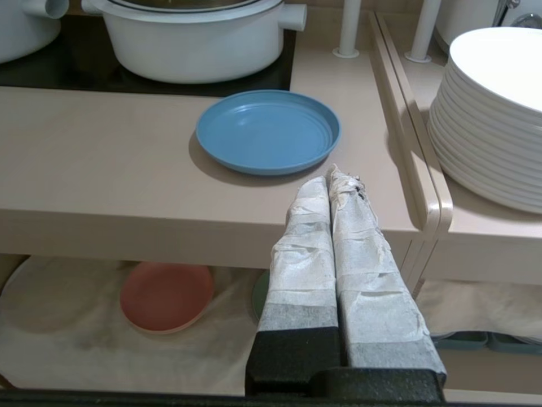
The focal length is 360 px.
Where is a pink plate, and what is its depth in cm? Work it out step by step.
Pixel: (166, 295)
Edges: (120, 295), (211, 300)
Apparent size = sqrt((211 - 120)**2 + (300 - 295)**2) = 91 px
Actual size ~ 19.2 cm
Distance from the camera = focal length * actual size / apparent size = 360 * 19.2 / 91 = 76.0 cm
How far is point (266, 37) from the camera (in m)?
0.610
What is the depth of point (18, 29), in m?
0.627
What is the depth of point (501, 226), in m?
0.411
